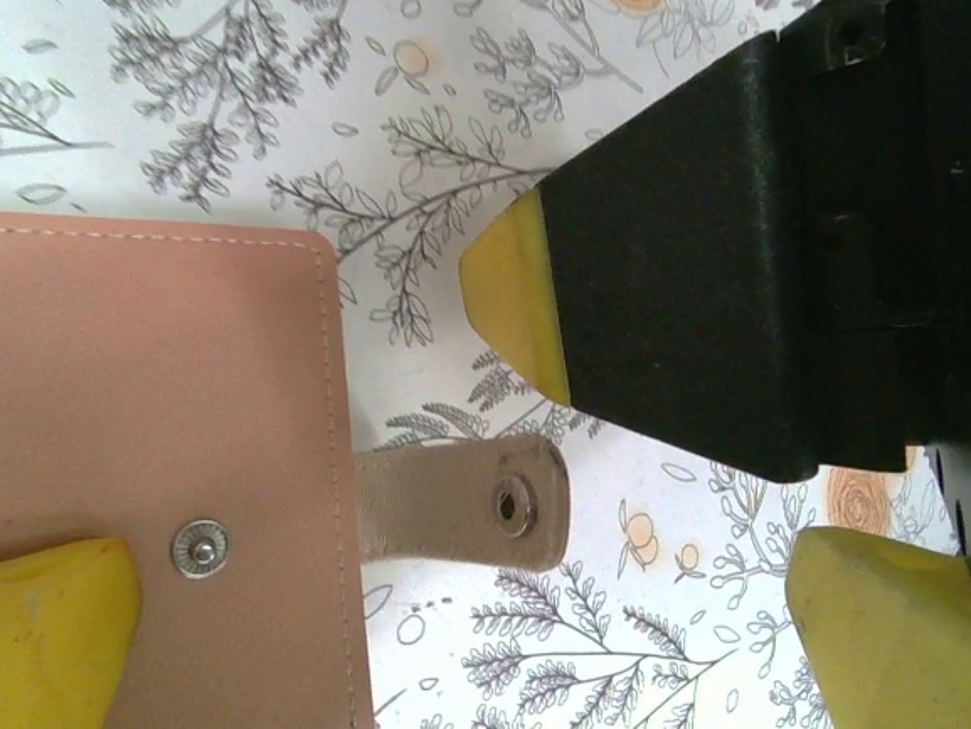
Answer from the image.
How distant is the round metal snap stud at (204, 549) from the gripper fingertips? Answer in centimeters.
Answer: 4.0
